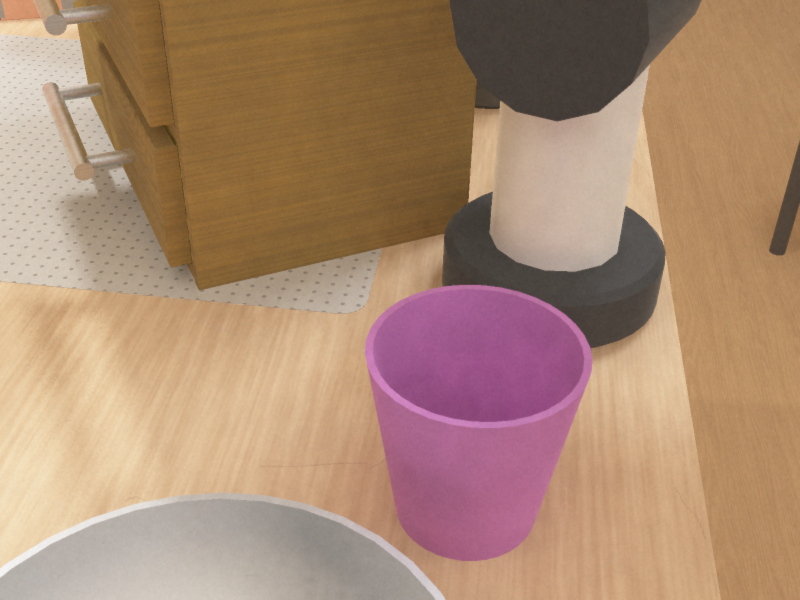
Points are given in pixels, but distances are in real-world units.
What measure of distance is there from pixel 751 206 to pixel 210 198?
1.577m

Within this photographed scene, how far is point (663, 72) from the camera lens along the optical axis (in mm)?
2401

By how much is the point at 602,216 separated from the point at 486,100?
0.264m

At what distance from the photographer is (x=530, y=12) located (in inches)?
16.52

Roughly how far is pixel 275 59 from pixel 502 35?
120 millimetres

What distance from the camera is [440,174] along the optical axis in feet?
1.869

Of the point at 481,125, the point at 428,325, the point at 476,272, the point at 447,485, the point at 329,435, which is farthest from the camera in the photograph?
the point at 481,125

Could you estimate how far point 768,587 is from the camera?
1169 millimetres

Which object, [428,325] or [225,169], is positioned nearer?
[428,325]

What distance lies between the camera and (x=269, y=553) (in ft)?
1.190

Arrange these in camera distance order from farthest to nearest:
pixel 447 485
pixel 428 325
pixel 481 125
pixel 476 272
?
pixel 481 125
pixel 476 272
pixel 428 325
pixel 447 485

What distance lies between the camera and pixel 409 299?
0.397m

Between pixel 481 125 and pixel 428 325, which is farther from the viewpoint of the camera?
pixel 481 125

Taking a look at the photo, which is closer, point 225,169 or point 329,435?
point 329,435

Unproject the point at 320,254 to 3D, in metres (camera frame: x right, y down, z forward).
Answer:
(-0.045, -0.026, 0.565)

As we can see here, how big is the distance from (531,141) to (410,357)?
13.0 cm

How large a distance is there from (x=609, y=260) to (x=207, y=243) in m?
0.212

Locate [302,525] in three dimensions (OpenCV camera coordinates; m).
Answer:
(-0.035, 0.082, 0.359)

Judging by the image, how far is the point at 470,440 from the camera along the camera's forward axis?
1.123 ft

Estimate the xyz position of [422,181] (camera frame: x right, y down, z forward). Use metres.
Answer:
(0.013, -0.068, 0.567)

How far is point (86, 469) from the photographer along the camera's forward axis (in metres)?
0.434

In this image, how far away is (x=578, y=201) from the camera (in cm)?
47.9

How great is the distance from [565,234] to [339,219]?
13.4cm
